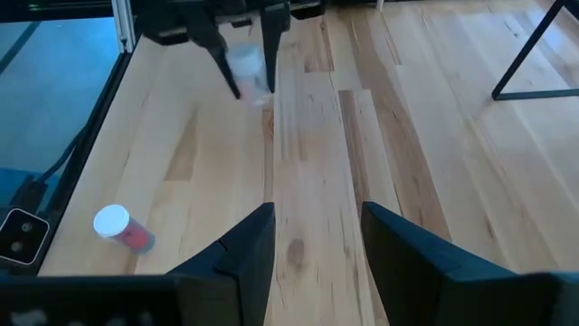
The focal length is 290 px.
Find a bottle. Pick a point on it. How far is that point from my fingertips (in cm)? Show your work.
Where the fingertips would meet: pixel (324, 213), depth ≈ 10.9 cm
Bottle: pixel (244, 55), depth ≈ 28.5 cm
Forward = object depth − fingertip depth = 28.5 − 10.9 = 17.6 cm
Right of the fingertips ≈ -6.0 cm
Down from the fingertips ≈ -12.4 cm
Total distance = √(forward² + right² + down²) = √(17.6² + (-6.0)² + (-12.4)²) = 22.3 cm
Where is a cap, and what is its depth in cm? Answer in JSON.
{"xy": [111, 217], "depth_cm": 24.3}
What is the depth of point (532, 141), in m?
0.346
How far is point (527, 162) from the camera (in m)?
0.330
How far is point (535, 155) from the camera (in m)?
0.335
